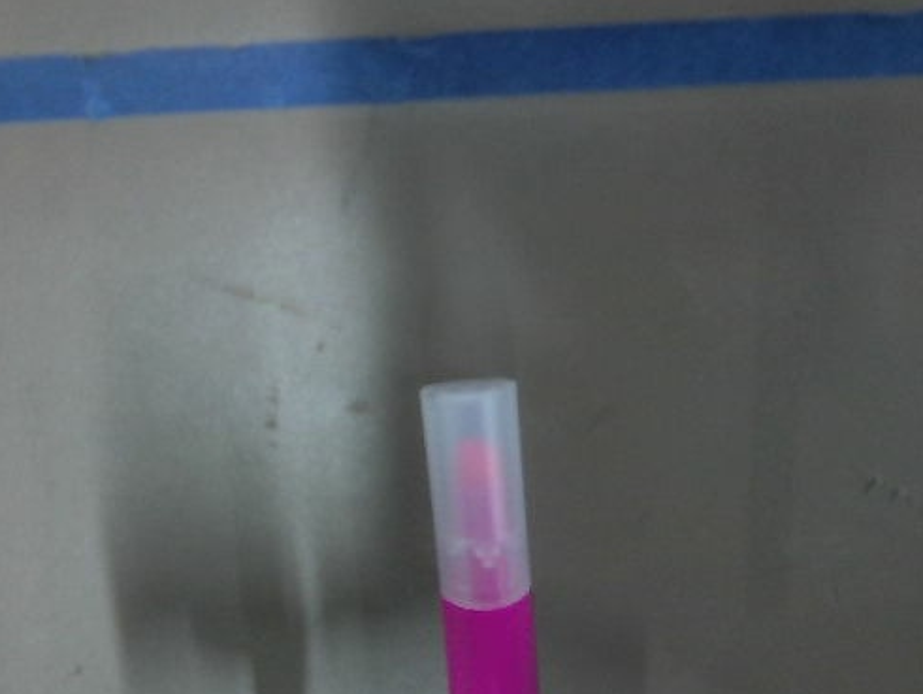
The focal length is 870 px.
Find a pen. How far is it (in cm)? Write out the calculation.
Location: (473, 446)
Endpoints: (445, 629), (531, 622)
Apparent span = √((531 - 445)² + (629 - 622)²) = 86 px
Real span ≈ 1.5 cm
Distance from the camera = focal length · real span / apparent span = 870 · 1.5 / 86 = 15.2 cm
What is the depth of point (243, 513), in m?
0.152
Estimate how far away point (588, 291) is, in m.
0.147
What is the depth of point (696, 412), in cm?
15.1
